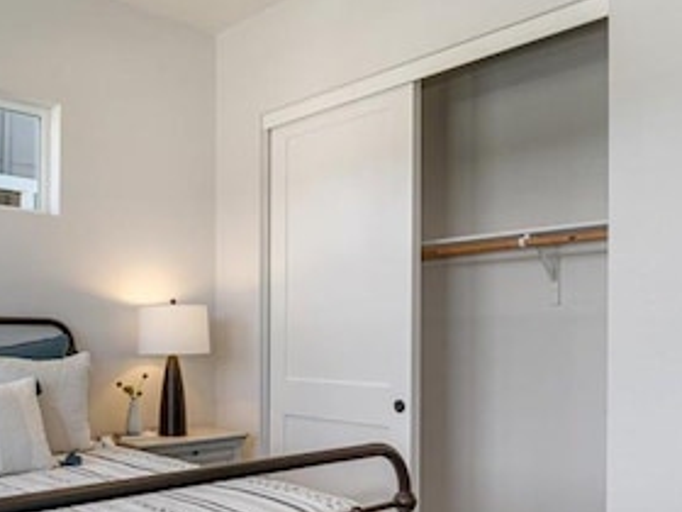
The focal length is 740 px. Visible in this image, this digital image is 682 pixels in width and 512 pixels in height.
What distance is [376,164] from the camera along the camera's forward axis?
362 centimetres

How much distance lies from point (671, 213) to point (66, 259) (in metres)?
2.53

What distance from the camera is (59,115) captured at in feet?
11.8

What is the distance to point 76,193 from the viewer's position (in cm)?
360

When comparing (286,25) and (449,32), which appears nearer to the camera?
(449,32)

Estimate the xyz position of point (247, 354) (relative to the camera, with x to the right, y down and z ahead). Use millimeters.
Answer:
(-530, 550, 4056)

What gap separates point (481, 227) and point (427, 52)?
1.00 meters

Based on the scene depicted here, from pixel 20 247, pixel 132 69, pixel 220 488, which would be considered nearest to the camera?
pixel 220 488

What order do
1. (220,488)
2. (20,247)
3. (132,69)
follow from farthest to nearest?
(132,69) → (20,247) → (220,488)

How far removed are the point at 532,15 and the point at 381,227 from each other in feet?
3.34

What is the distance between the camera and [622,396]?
109 inches

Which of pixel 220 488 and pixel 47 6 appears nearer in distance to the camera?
pixel 220 488

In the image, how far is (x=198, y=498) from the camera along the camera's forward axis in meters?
1.94

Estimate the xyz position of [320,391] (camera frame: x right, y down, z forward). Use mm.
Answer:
(-116, 682, 3706)

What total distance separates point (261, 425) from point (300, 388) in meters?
0.37

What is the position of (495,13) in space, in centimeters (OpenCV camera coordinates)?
(57, -94, 325)

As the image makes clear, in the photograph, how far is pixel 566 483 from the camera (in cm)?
360

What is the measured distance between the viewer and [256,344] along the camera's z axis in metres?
4.01

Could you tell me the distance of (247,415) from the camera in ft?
13.2

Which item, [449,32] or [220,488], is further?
[449,32]

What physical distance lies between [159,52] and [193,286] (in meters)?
1.30

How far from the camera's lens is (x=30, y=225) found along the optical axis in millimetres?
3375

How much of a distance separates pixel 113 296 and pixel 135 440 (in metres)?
0.78
